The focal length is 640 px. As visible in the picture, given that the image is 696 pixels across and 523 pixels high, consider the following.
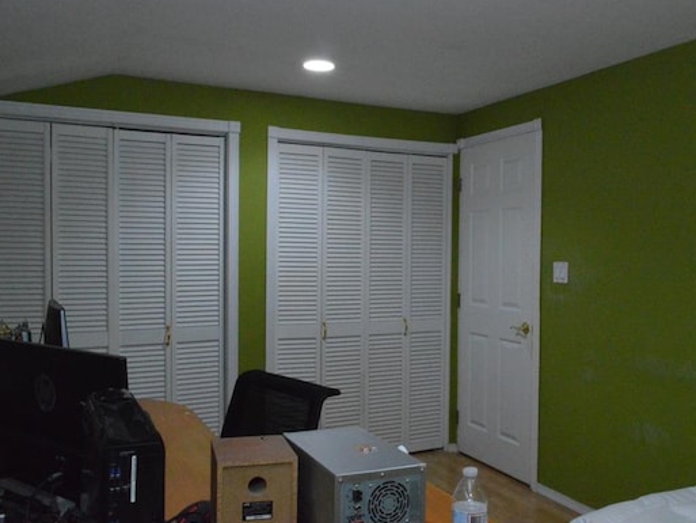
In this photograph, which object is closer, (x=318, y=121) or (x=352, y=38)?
(x=352, y=38)

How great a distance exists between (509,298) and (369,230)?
108 cm

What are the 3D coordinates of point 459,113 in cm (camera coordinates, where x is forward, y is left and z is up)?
(479, -83, 110)

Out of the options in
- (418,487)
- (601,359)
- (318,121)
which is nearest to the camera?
(418,487)

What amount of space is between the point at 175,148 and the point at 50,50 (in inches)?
42.3

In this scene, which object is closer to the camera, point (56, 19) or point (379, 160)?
point (56, 19)

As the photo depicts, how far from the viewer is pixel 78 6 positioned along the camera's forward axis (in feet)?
8.42

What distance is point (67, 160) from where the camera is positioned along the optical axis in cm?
380

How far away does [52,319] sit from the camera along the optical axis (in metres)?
2.34

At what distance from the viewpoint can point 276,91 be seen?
424 cm

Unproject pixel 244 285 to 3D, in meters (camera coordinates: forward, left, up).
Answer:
(4.20, 0.66, -0.16)

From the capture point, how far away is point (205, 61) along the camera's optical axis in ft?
11.7

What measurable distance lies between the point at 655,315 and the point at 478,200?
168 centimetres

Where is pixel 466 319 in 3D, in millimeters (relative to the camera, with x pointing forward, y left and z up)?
(4724, -873, -431)

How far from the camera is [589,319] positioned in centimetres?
363

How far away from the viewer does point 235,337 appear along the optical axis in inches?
164

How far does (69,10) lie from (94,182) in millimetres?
1434

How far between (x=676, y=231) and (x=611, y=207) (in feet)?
1.45

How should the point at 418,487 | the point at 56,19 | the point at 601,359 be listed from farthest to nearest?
the point at 601,359, the point at 56,19, the point at 418,487

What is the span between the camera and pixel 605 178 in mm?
3530

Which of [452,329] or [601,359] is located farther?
[452,329]

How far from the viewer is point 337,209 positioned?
447cm

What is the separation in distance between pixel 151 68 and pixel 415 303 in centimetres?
236
